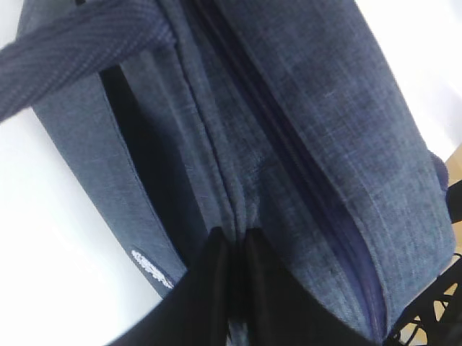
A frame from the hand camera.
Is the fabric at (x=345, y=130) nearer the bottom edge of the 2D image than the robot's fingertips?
no
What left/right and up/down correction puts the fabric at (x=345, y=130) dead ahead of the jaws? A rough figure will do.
3 cm right, then 4 cm up
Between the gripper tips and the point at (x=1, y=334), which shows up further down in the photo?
the point at (x=1, y=334)
